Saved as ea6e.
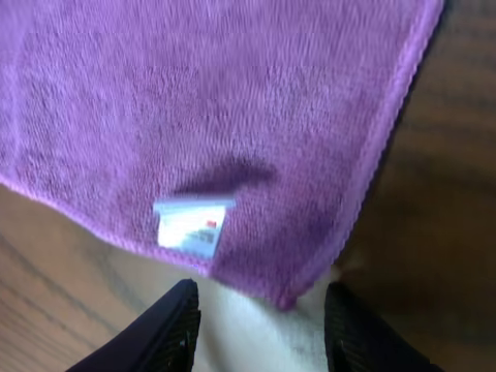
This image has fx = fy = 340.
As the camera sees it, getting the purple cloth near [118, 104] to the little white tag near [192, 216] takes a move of 2.7 centimetres right, 3.7 centimetres down and 1.0 centimetres back.
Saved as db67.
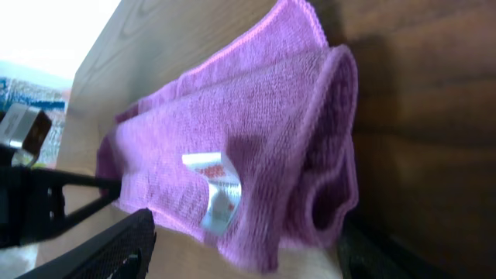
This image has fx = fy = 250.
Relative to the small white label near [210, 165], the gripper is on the right.
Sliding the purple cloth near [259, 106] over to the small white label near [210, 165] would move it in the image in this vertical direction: down.
